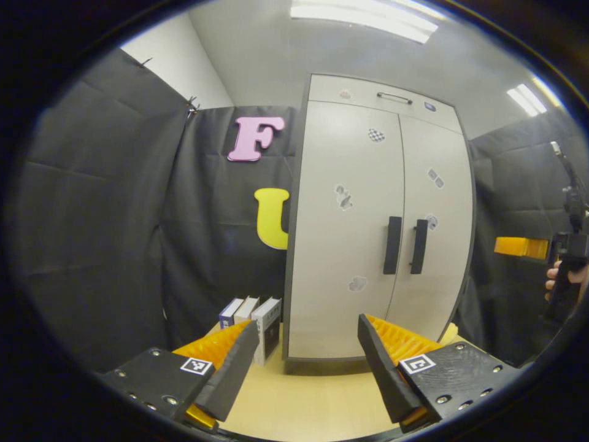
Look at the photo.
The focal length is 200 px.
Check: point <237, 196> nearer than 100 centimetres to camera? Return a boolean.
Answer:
true
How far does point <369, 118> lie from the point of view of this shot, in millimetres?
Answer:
190 millimetres
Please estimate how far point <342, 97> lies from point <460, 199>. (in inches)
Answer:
8.3 inches
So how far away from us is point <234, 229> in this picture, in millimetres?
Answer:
418 millimetres
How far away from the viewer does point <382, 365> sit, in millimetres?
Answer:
63 millimetres
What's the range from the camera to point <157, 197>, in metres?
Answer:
0.359 metres
